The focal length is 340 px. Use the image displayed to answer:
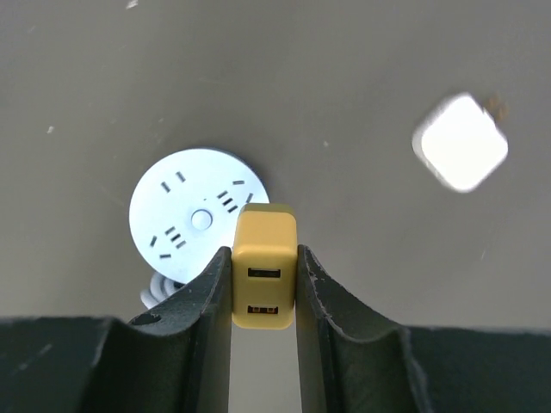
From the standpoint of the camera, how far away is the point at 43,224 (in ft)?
0.859

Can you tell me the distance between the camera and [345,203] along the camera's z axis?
0.925ft

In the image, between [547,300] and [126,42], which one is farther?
[547,300]

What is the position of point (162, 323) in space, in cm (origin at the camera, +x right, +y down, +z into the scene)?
(-2.4, 2.4, 7.2)

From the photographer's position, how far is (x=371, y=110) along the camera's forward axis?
26.4cm

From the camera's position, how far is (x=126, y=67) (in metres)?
0.239

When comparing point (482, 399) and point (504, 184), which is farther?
point (504, 184)

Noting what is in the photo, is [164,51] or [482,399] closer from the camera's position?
[482,399]

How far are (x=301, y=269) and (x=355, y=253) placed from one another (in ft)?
0.623

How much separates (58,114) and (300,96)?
179 mm

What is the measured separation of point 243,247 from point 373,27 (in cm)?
21.0

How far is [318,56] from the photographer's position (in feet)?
0.820

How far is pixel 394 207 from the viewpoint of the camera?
11.32 inches

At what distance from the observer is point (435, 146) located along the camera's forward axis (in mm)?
264

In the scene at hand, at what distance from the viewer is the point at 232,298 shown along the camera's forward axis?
4.37 inches

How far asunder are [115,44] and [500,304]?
402 mm

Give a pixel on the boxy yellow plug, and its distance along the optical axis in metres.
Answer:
[265, 280], 0.130 metres

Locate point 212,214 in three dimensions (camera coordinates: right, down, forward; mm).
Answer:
(-45, 4, 241)
